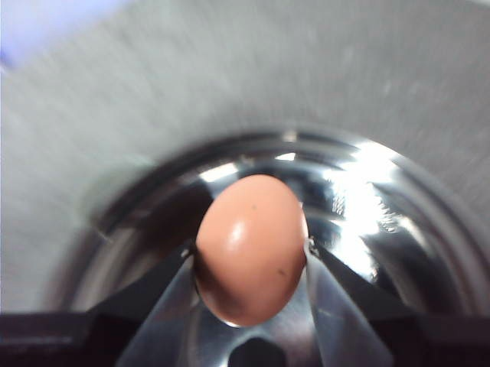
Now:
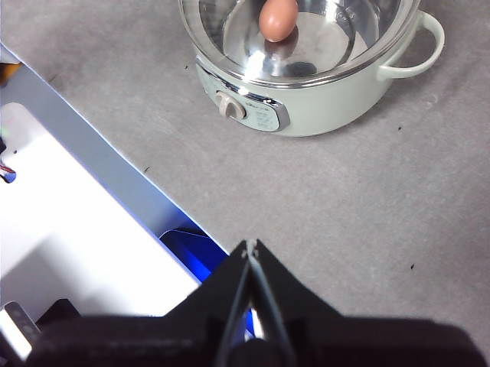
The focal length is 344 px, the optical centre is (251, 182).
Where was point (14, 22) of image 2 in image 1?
out of view
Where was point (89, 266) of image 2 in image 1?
out of view
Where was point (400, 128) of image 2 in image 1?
out of view
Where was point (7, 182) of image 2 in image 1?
out of view
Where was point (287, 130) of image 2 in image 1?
out of view
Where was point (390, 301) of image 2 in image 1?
out of view
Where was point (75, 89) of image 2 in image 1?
out of view
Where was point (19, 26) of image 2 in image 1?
out of view
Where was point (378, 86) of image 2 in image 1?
out of view
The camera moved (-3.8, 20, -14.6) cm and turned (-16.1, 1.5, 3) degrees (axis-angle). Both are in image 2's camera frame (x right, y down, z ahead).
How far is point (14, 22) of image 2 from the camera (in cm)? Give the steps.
In image 1: out of view, so can't triangulate
Depth by eye ≈ 57.2 cm
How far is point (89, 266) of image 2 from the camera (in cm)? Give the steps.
In image 1: out of view, so can't triangulate
Depth by eye ≈ 43.4 cm
